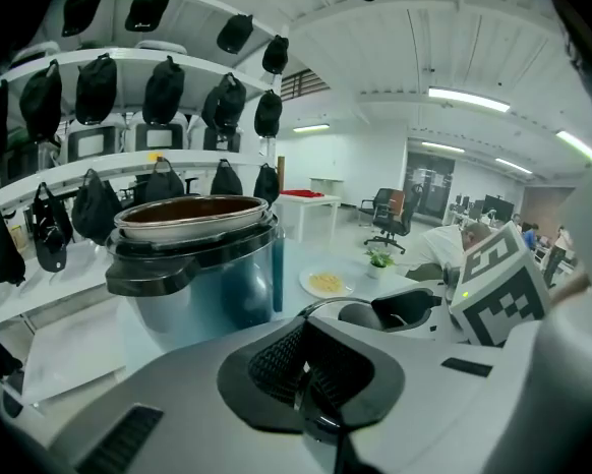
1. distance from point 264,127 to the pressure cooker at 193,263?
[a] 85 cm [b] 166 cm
a
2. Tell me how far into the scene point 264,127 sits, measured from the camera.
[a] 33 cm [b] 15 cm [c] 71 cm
c
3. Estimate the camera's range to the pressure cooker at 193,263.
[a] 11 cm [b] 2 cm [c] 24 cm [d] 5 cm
a
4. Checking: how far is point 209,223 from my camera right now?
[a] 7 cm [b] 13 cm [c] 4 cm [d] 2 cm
b
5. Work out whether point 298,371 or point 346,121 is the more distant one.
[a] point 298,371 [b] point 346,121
b
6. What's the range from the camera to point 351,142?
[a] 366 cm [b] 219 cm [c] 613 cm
a
